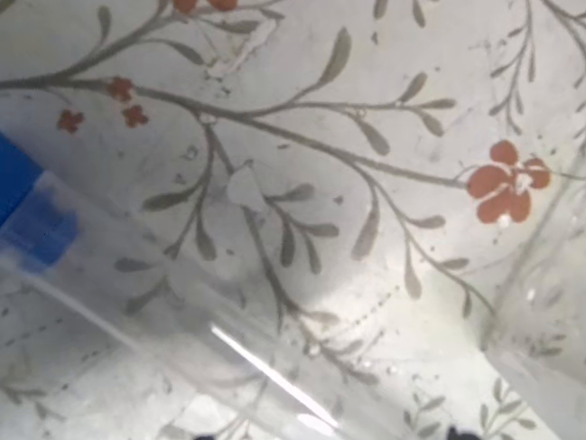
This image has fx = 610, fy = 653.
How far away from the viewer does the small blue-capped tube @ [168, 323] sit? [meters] It's about 0.122 meters away.
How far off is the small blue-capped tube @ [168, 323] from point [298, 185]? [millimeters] Roughly 35 millimeters.
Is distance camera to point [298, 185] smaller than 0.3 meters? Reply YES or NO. YES
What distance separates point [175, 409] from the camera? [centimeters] Roughly 12.8 centimeters.
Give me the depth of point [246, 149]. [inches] It's roughly 4.6 inches from the lens.
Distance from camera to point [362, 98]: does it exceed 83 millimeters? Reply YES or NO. YES
